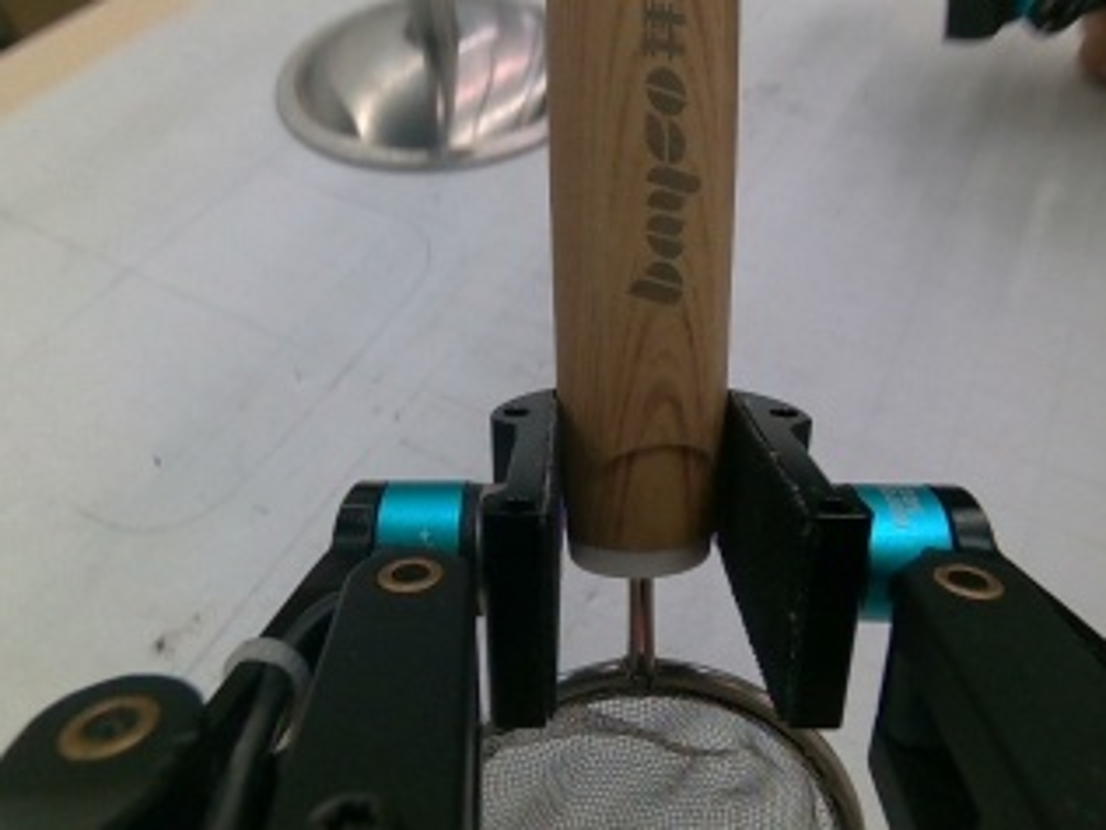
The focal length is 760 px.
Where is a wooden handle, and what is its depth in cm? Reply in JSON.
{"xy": [645, 85], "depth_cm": 8.0}
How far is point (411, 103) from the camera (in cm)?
32.2
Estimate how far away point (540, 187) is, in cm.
29.7
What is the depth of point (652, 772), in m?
0.093
